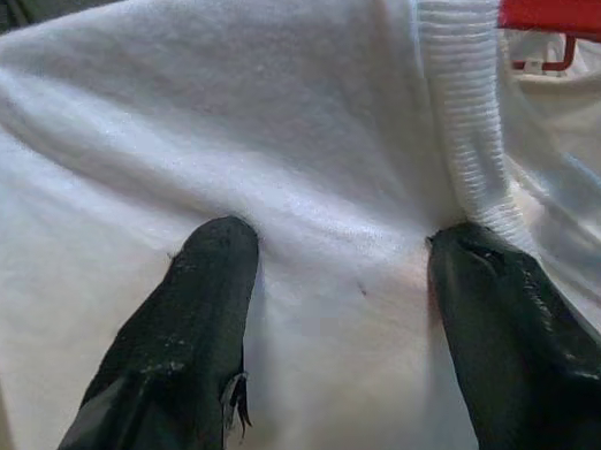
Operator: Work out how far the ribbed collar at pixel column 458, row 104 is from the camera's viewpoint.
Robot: approx. 0.077 m
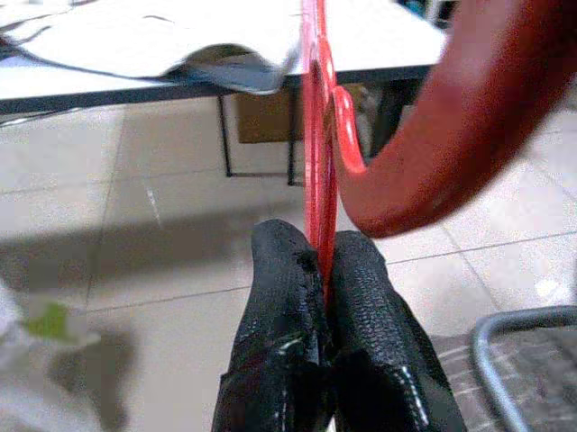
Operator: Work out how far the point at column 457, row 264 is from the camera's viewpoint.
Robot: approx. 1.106 m
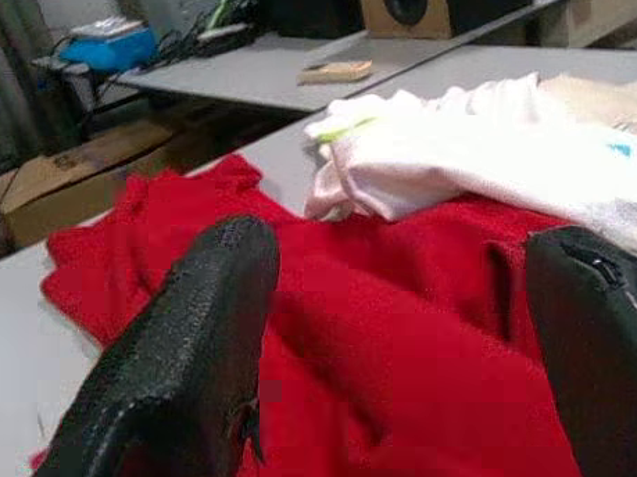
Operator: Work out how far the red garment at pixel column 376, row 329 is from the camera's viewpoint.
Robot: approx. 0.223 m
